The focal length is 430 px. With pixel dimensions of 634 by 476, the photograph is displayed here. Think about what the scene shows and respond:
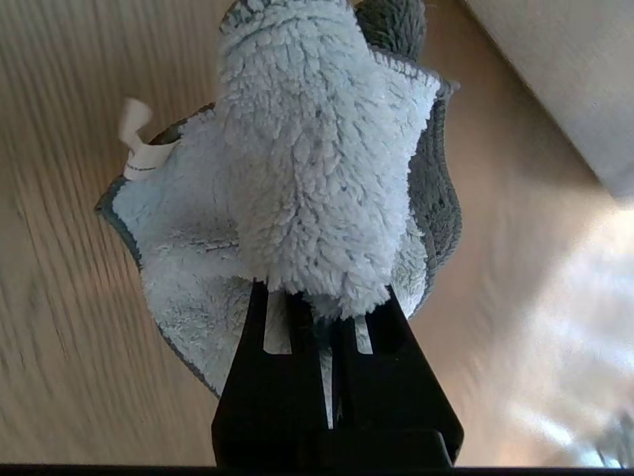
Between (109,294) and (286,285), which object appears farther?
(109,294)

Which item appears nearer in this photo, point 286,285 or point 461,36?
point 286,285

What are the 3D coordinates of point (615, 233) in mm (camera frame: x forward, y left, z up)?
(536, -350, 5)

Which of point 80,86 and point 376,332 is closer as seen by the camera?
point 376,332

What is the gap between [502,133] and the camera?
372mm

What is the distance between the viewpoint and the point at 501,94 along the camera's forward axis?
0.356 m

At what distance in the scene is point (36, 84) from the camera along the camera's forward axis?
17.6 cm

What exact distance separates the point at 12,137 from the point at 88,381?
132mm

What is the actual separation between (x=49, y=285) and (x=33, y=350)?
1.39 inches

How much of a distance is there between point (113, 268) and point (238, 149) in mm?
150

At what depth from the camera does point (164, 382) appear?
251 millimetres

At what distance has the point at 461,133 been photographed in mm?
347

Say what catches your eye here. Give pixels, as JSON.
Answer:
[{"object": "small pale grey-blue fluffy cloth", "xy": [310, 165]}]

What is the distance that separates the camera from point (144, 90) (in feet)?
0.654

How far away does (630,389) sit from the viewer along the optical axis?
81.0 cm

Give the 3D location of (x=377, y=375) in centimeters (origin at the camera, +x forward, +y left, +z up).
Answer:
(8.2, -1.1, -2.6)

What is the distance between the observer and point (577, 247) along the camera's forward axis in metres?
0.503

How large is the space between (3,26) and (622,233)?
2.052 feet
